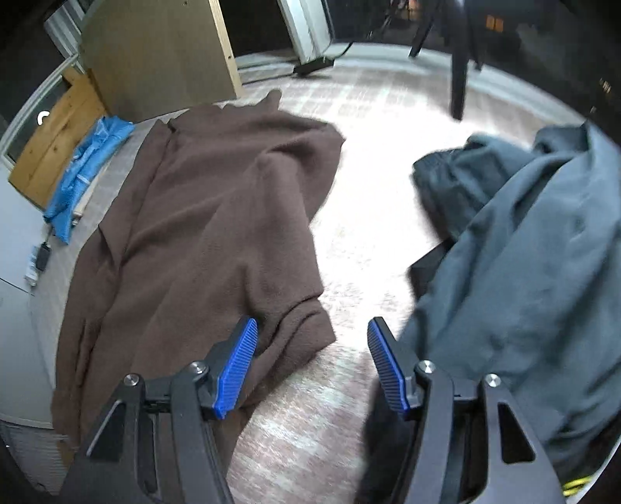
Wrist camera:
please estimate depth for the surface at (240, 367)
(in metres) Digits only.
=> 0.086
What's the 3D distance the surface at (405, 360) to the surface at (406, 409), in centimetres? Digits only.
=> 2.1
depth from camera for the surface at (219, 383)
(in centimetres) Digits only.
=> 6.6
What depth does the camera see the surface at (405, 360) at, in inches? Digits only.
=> 3.0
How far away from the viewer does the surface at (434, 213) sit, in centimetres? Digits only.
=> 18.7
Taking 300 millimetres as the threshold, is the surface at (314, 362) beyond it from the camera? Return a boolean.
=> False
